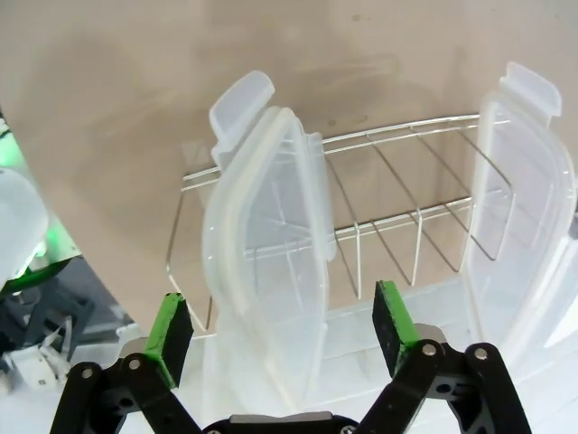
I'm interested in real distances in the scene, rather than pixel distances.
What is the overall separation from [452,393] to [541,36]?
11.73 inches

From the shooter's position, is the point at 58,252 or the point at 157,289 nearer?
the point at 157,289

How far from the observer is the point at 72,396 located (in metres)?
0.071

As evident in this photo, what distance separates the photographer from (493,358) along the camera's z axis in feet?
0.274

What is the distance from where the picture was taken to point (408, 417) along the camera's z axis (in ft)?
0.224

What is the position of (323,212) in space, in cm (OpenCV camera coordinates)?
(2.7, -1.0, 28.5)

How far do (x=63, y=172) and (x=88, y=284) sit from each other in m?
1.659

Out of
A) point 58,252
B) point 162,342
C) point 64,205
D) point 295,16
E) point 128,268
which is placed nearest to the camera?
point 162,342

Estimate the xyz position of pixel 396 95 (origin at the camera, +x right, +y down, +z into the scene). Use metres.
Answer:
(0.079, -0.098, 0.231)

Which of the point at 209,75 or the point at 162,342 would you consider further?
the point at 209,75

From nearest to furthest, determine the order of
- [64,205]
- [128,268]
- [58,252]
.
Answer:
[64,205] < [128,268] < [58,252]

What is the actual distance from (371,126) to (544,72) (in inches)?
7.22

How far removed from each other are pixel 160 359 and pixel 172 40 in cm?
20.1

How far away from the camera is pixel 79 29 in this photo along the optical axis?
6.80 inches

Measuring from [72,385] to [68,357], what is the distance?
73.08 inches

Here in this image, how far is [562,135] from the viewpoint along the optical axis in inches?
9.99

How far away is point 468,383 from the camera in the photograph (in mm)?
84

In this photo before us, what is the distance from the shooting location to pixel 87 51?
184 millimetres

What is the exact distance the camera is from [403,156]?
0.861 feet

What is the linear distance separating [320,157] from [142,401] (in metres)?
0.216

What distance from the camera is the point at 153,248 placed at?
0.963 feet

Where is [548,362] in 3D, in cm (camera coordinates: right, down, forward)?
(108.9, 59.1, 100.1)

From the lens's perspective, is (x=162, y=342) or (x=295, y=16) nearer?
(x=162, y=342)
